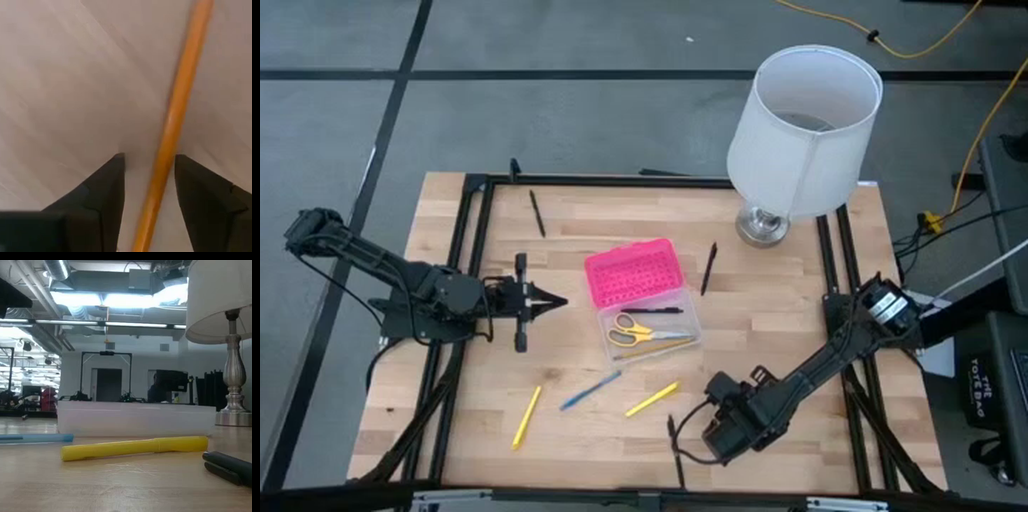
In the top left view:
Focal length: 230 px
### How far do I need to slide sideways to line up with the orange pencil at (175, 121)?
right: 0.011 m

